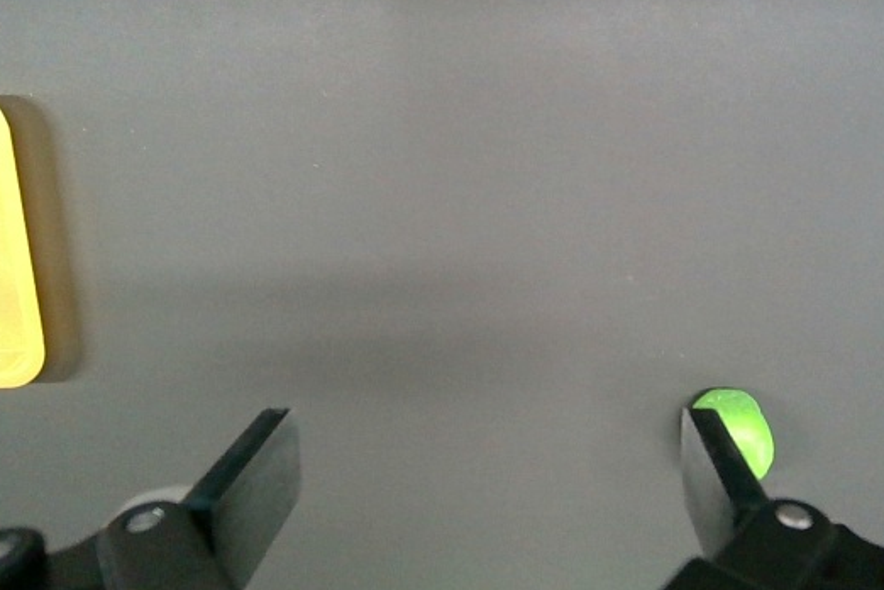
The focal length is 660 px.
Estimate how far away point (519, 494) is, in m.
0.614
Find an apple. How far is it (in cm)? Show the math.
Position in the image: (744, 423)
Edge pixels: (712, 389), (773, 459)
Apparent size = sqrt((773 - 712)^2 + (459 - 389)^2) = 93 px
Real size ≈ 7.4 cm
Distance = focal length * real size / apparent size = 660 * 7.4 / 93 = 52.5 cm
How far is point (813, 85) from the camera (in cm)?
54.8
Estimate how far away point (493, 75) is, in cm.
55.2
